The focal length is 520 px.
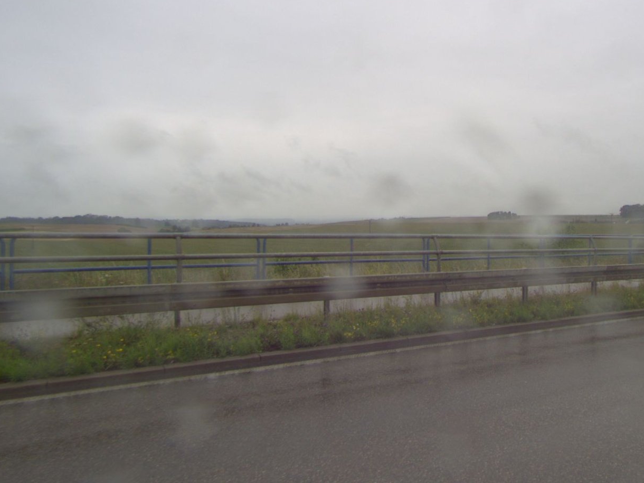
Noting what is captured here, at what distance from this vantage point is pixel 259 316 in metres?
7.47

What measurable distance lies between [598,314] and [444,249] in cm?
316

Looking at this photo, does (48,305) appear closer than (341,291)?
Yes

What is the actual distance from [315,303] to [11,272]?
18.2 feet

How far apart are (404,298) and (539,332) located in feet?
7.46

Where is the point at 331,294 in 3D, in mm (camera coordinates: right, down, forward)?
(143, 689, 7143)

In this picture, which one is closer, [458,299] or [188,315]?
[188,315]

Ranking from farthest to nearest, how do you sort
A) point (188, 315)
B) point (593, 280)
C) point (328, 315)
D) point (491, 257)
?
point (491, 257) → point (593, 280) → point (328, 315) → point (188, 315)

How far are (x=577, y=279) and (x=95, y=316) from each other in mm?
8586

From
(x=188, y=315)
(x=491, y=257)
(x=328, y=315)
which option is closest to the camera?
(x=188, y=315)

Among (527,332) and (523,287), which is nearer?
(527,332)

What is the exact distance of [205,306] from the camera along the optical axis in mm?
6832

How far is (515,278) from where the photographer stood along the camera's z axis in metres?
8.62

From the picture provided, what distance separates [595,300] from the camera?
921 cm

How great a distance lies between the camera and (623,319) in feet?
30.3

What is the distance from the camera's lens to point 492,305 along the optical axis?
844 cm

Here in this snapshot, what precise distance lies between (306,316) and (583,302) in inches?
202

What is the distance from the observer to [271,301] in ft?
22.5

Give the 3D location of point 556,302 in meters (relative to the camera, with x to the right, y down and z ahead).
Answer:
(4.10, 1.02, 8.66)

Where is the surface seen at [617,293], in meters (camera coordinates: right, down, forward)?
(6.00, 1.02, 9.92)

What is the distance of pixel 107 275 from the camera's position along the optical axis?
995 centimetres

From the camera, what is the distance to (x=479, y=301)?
28.2ft

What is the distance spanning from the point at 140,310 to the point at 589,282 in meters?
8.32
